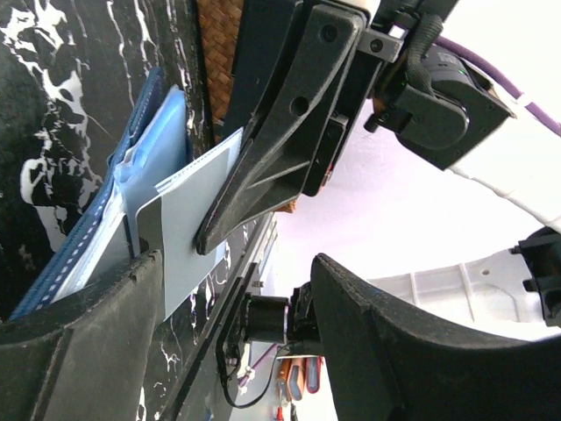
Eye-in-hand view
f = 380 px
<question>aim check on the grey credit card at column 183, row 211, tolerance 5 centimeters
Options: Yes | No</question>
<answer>Yes</answer>
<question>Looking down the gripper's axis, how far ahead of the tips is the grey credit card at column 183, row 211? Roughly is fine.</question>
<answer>2 centimeters.</answer>
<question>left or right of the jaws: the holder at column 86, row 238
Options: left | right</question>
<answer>left</answer>
